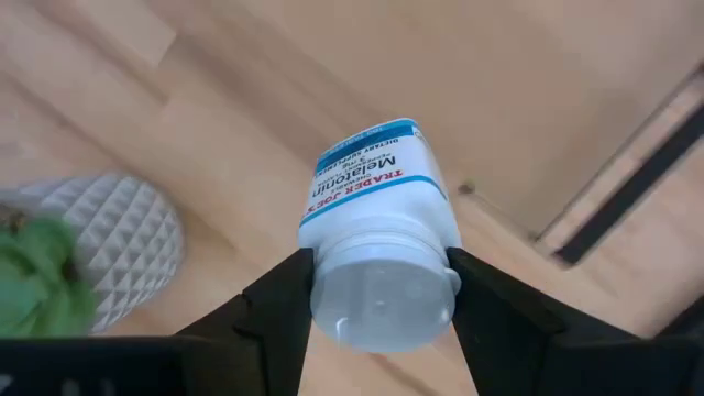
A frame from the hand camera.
I need the actual distance from the spot at 261,288 to the blue-banded label seen at 370,175, not the on-screen one. Don't use digits. -> Five centimetres
Say the depth of the blue-banded label seen at 370,175. Don't use digits. -> Eleven centimetres
Which has the larger depth value, the spot at 261,288 or the spot at 494,150? -> The spot at 494,150
